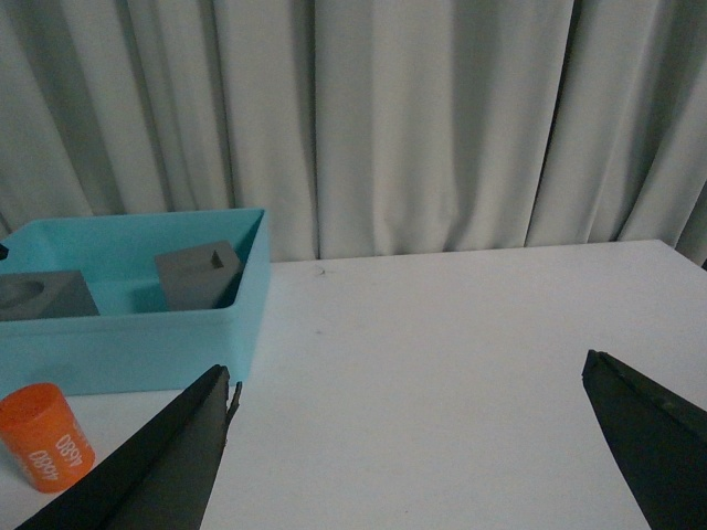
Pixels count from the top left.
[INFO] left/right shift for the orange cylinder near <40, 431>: left: 9.6 in
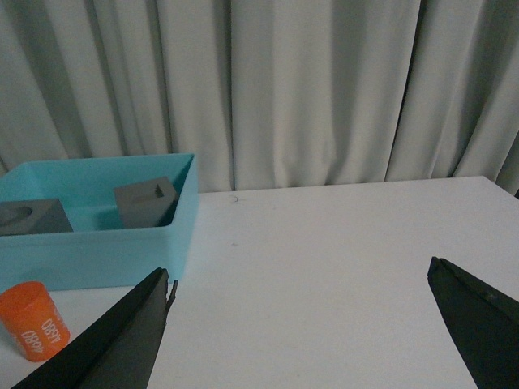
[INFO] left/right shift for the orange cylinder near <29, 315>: left: 9.6 in
